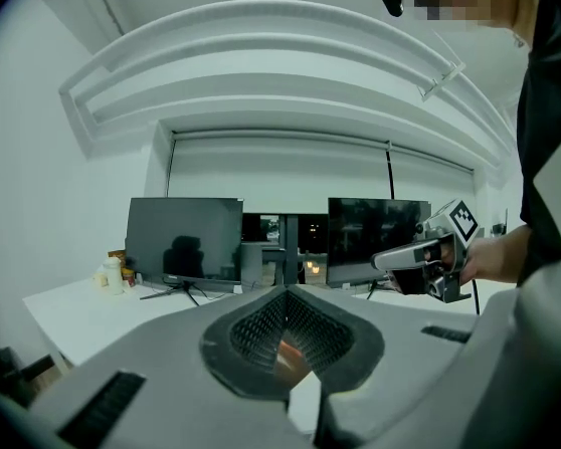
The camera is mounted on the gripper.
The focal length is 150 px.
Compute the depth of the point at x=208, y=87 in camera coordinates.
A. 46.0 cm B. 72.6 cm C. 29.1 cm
B. 72.6 cm
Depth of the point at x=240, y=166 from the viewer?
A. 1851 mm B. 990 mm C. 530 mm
B. 990 mm
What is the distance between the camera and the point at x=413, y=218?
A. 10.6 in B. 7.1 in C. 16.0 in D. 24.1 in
D. 24.1 in
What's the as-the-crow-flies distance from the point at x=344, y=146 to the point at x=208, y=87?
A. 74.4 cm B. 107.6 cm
B. 107.6 cm
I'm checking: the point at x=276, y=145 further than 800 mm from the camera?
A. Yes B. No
A. Yes
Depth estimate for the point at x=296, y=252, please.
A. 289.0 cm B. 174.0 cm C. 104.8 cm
C. 104.8 cm
